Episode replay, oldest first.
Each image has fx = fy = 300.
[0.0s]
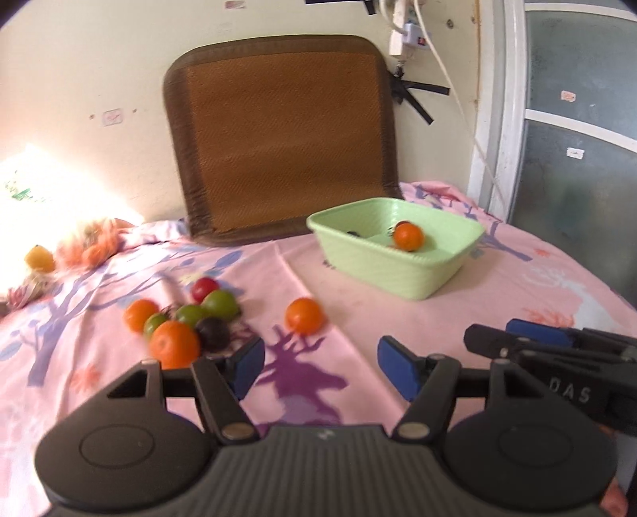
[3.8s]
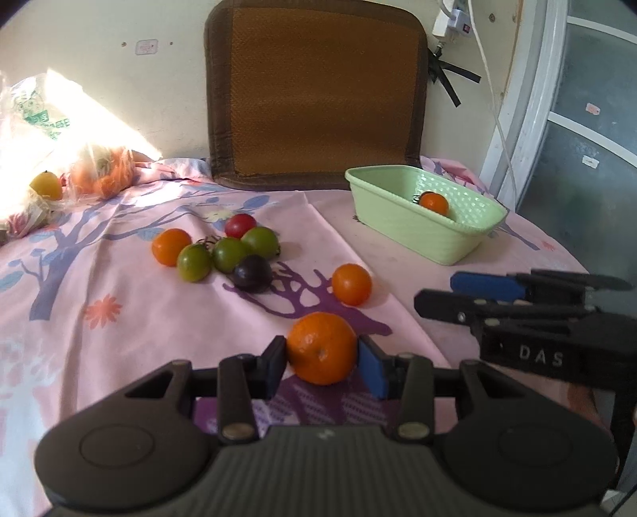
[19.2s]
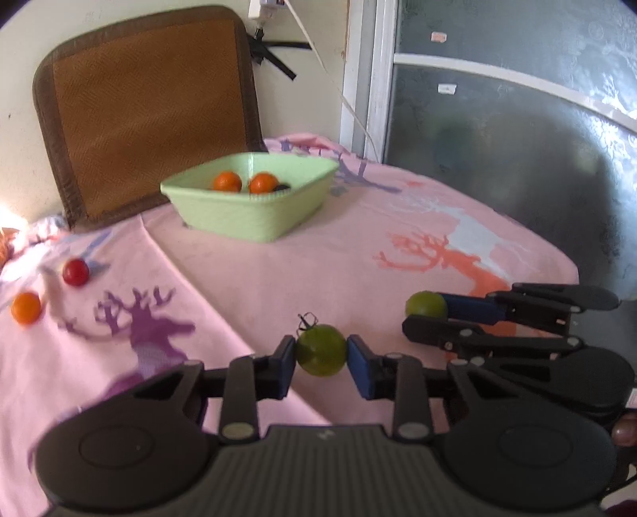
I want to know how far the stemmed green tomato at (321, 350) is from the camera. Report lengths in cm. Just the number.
13.7

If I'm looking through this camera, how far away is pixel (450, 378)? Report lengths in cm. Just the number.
8.7

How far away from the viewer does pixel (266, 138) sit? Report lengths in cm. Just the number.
56.5

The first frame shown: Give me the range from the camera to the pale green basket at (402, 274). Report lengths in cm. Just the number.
26.2

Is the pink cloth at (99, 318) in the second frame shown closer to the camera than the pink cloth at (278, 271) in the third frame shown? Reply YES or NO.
YES

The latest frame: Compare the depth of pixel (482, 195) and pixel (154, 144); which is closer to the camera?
pixel (154, 144)

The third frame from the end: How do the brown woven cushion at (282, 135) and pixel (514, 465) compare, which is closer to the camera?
pixel (514, 465)

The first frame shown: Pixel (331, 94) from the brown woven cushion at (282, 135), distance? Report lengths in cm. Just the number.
10.8

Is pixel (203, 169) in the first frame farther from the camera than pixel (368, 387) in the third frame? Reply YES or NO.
YES

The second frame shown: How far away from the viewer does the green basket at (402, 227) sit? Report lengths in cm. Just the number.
29.3

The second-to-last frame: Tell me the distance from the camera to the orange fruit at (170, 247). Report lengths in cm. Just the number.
20.9

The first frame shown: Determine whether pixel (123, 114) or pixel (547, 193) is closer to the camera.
pixel (123, 114)

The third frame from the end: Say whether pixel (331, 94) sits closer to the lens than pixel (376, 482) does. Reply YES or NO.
NO

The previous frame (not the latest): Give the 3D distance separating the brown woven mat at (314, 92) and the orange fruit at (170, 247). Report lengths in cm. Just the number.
34.5

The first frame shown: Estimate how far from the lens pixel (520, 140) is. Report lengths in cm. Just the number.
49.5

